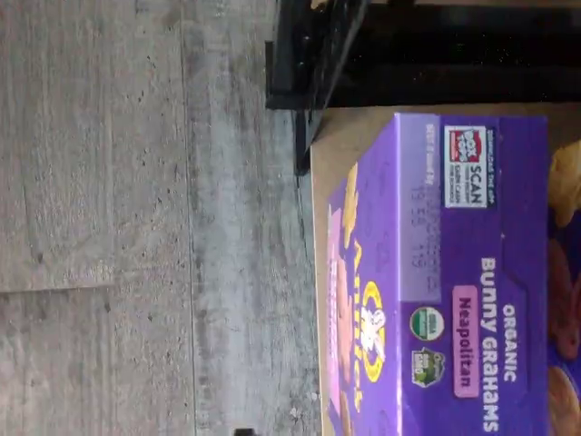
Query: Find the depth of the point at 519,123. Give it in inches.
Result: 6.5 in.
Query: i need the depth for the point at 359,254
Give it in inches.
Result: 8.5 in.
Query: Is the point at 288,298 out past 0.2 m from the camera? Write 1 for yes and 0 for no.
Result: 1
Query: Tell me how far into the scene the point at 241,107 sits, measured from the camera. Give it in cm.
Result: 44.0 cm.
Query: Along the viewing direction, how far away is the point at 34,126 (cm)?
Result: 42.2 cm.
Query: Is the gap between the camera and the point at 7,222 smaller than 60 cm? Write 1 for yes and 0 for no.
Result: 1
